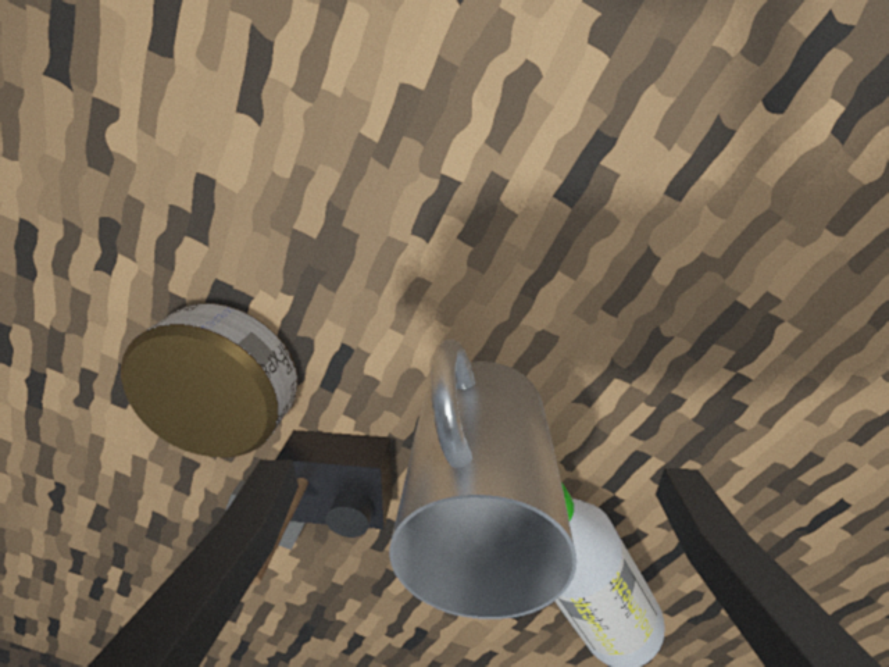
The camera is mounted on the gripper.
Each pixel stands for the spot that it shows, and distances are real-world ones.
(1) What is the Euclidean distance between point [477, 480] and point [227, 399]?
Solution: 14.2 cm.
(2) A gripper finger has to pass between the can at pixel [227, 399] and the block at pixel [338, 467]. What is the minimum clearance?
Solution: 1.2 cm.
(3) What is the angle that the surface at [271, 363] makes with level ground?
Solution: 90°.
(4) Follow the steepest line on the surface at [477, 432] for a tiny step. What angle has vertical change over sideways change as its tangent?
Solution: 90°.
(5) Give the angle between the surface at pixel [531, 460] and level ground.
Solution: 90°.
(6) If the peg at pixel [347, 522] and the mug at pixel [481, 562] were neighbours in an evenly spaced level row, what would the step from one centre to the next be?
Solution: 9.3 cm.
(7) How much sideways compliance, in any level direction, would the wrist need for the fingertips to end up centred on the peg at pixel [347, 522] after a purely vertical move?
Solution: 13.9 cm.
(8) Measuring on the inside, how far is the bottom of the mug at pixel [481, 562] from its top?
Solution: 9.3 cm.
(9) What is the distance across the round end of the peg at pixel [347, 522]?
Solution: 2.6 cm.
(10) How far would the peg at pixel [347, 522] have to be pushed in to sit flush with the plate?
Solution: 1.2 cm.
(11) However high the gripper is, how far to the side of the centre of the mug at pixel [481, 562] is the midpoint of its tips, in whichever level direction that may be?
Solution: 6.5 cm.
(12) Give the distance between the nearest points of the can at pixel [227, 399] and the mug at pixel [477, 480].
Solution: 7.4 cm.
